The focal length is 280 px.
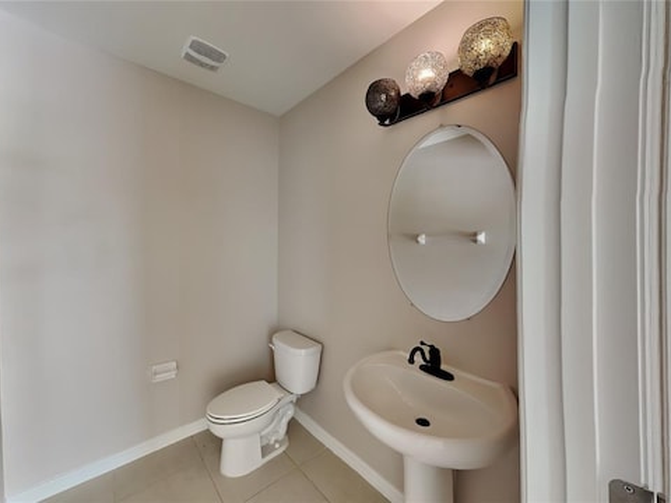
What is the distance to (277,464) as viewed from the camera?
1577 mm

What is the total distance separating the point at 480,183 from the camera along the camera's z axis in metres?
1.09

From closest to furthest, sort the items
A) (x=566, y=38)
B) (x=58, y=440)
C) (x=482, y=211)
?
1. (x=566, y=38)
2. (x=482, y=211)
3. (x=58, y=440)

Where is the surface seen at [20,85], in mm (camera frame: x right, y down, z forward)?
(-1475, -773, 1218)

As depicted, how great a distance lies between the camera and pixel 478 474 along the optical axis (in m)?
1.08

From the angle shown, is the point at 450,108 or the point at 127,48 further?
the point at 127,48

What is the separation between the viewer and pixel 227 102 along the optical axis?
1.84 metres

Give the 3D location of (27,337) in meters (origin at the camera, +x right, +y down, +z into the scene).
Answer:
(-1.48, 0.41, 1.25)

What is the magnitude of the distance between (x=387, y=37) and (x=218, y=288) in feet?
5.73

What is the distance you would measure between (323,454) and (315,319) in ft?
2.59

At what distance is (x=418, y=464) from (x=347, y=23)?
190 centimetres

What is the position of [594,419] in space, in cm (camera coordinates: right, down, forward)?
(29, 19, 32)

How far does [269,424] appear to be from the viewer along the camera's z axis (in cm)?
162

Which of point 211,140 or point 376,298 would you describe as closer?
point 376,298

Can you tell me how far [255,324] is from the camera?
202 cm

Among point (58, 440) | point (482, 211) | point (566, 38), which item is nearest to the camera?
point (566, 38)

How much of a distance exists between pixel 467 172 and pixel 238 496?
187 centimetres

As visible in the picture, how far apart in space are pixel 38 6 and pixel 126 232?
3.41 ft

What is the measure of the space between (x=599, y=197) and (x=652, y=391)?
0.67 feet

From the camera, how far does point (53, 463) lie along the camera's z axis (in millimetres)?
1322

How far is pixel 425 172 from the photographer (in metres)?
1.23

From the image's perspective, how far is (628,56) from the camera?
30 centimetres

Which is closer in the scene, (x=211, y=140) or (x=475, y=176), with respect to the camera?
(x=475, y=176)
